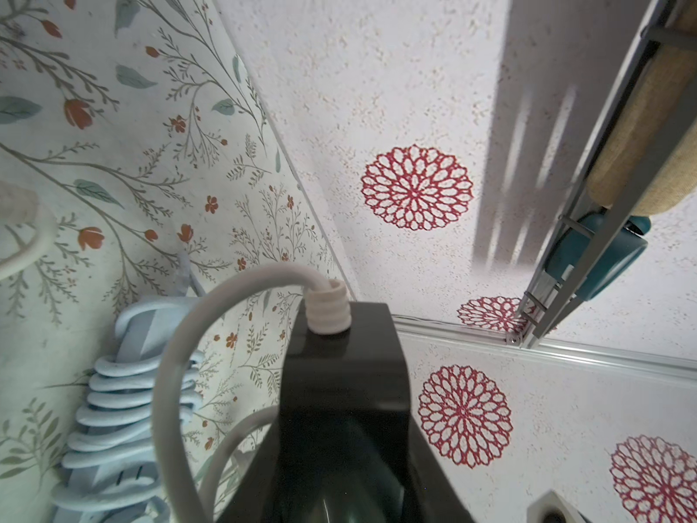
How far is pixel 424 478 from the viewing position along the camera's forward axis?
0.064 metres

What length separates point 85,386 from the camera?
7.56 inches

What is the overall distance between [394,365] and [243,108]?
0.316 metres

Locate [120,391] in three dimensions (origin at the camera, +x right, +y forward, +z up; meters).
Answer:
(-0.140, 0.180, -0.074)

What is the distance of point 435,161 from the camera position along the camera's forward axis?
1.307ft

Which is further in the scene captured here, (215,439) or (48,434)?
(215,439)

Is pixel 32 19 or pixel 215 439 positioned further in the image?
pixel 215 439

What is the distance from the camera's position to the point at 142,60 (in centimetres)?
21.1

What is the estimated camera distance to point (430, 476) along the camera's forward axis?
65 mm

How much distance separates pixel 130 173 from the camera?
0.208m

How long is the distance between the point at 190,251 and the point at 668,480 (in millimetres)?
899

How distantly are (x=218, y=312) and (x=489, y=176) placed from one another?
0.405 metres

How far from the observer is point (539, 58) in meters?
0.274

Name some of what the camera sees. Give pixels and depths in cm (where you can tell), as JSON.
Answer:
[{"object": "strip", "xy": [132, 384], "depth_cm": 17.8}, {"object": "cord", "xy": [175, 362]}]

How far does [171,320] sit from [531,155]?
407 millimetres

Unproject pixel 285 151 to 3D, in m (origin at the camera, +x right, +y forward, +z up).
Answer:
(-0.086, 0.394, 0.139)

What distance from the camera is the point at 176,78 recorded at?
0.235 m

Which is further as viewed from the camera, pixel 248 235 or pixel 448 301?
pixel 448 301
